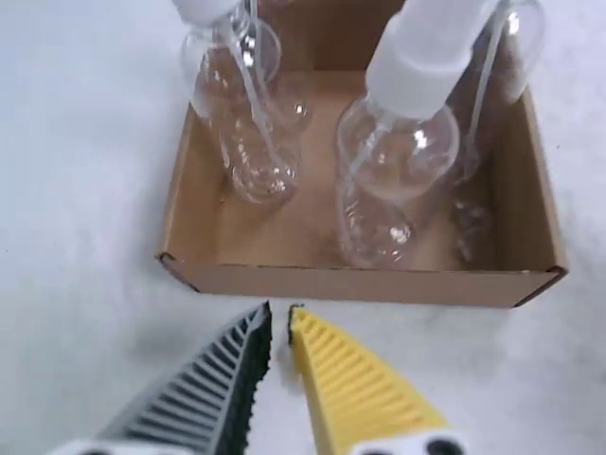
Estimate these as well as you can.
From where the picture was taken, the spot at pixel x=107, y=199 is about 20.6 centimetres away.
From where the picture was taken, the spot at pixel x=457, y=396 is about 17.4 centimetres away.
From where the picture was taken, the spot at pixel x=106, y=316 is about 19.0 centimetres away.
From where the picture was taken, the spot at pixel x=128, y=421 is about 8.3 centimetres away.
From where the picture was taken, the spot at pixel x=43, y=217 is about 20.5 centimetres away.
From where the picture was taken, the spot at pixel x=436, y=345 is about 18.0 centimetres away.
